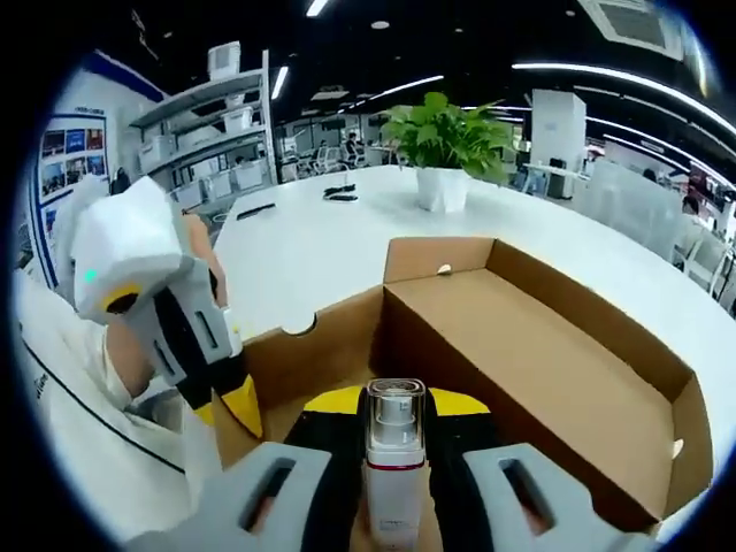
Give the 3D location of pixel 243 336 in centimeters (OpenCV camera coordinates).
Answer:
(-19.8, 7.6, 28.3)

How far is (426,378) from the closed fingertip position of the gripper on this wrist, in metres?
0.062

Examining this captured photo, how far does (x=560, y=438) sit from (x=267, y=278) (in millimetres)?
456

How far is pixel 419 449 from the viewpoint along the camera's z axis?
0.086 m

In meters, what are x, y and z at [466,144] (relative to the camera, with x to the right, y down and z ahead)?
(0.193, -0.337, 0.511)

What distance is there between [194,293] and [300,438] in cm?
11.5

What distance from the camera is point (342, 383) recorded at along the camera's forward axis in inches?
8.96

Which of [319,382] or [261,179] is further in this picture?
[261,179]

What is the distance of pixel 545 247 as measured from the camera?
1.523 ft

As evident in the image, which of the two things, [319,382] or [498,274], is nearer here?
[319,382]

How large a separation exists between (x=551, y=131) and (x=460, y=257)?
555.5 centimetres

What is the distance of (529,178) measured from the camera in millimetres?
3274

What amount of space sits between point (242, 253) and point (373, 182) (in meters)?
0.776

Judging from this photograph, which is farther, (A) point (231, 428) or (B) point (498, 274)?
(B) point (498, 274)

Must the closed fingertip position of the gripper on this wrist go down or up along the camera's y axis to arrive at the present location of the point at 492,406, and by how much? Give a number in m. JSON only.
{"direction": "down", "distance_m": 0.021}

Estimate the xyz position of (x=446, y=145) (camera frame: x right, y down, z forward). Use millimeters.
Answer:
(142, -329, 514)

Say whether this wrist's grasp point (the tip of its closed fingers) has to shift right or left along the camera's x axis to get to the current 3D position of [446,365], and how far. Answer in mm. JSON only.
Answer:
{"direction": "right", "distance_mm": 29}

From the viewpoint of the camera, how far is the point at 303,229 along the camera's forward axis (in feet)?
1.986

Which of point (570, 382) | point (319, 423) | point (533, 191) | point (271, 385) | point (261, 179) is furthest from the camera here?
point (533, 191)

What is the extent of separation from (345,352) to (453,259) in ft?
0.473

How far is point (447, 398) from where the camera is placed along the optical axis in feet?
0.308

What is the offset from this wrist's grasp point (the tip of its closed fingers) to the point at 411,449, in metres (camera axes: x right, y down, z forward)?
(-0.001, 0.018, -0.041)

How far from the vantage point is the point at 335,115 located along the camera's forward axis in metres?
4.817

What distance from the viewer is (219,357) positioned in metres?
0.124

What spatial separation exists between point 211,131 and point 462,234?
3900mm

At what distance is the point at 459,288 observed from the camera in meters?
0.226

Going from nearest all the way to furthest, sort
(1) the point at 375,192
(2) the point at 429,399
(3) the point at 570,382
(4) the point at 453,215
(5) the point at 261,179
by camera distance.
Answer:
(2) the point at 429,399 → (3) the point at 570,382 → (4) the point at 453,215 → (1) the point at 375,192 → (5) the point at 261,179
